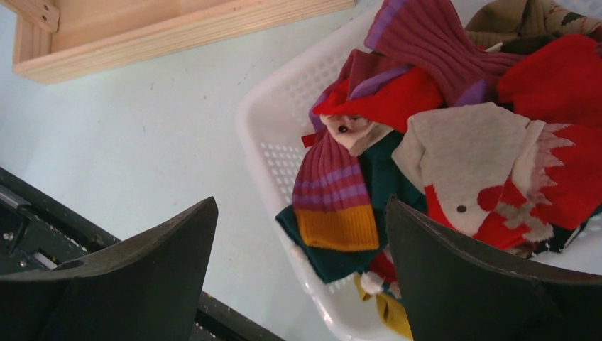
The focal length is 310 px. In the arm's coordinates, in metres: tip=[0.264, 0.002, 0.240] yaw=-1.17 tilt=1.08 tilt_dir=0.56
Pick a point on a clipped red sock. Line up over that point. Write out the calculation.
Clipped red sock: pixel (550, 85)
Spot straight below the gripper: (342, 213)
Offset right in the image ≈ 0.169 m
Offset up in the image ≈ 0.099 m
Image right, in the arm's axes = (cos(yaw), sin(yaw)) = (cos(-1.17), sin(-1.17)) = (0.390, -0.921)
Image up, in the arm's axes = (-sin(yaw), cos(yaw)) = (0.921, 0.390)
Move = offset right × image right + offset up × image up = 0.169 × (0.390, -0.921) + 0.099 × (0.921, 0.390) = (0.157, -0.117) m
New position = tip + move = (0.264, 0.002) + (0.157, -0.117) = (0.421, -0.115) m
Distance to move = √(0.157² + (-0.117)²) = 0.196 m
Lined up before moving (within 0.02 m)? 0.196 ≥ 0.02, so no
